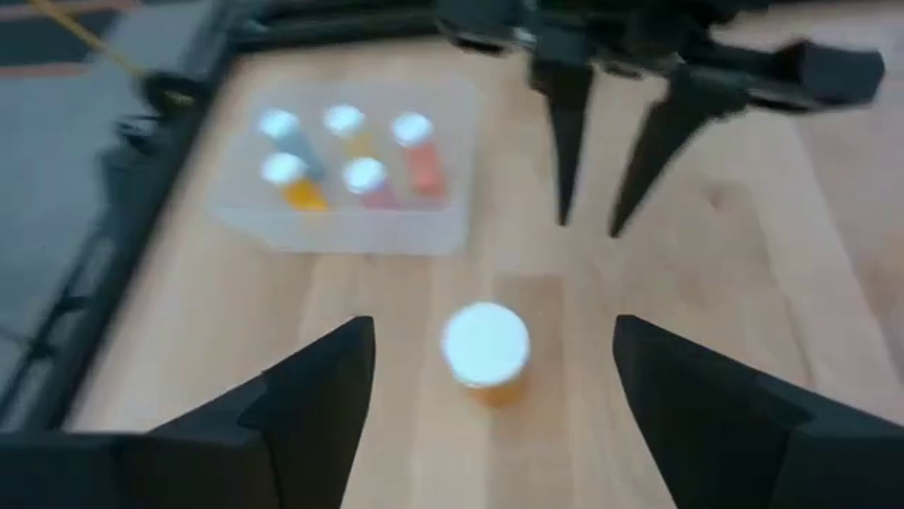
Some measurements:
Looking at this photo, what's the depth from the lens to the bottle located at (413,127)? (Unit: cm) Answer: 32.8 cm.
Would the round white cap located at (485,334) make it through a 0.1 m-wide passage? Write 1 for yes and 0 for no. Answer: 1
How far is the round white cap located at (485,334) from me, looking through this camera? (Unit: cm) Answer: About 24.0 cm from the camera.
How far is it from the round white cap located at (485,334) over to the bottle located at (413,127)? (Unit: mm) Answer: It's about 166 mm.
